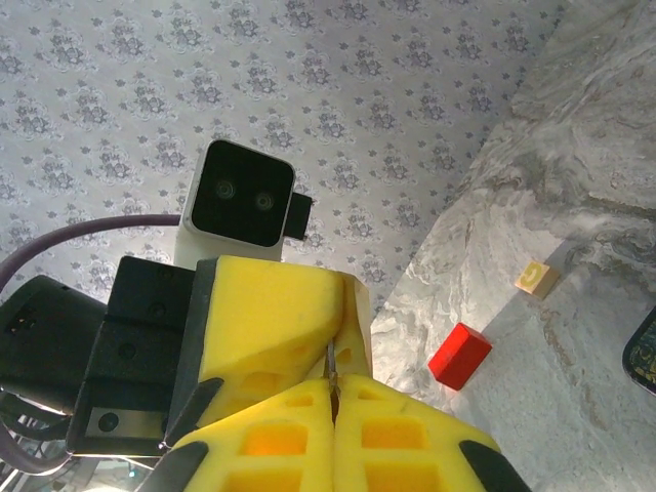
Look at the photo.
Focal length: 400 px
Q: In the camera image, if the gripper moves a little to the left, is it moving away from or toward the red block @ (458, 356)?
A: away from
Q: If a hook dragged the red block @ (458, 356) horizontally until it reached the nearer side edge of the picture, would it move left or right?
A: right
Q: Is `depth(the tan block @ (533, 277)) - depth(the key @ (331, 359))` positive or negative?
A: positive
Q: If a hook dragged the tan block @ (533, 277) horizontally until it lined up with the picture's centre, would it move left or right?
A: left
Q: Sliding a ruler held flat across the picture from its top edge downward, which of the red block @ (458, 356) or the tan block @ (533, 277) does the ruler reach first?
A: the tan block
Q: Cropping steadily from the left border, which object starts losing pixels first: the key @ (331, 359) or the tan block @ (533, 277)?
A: the key
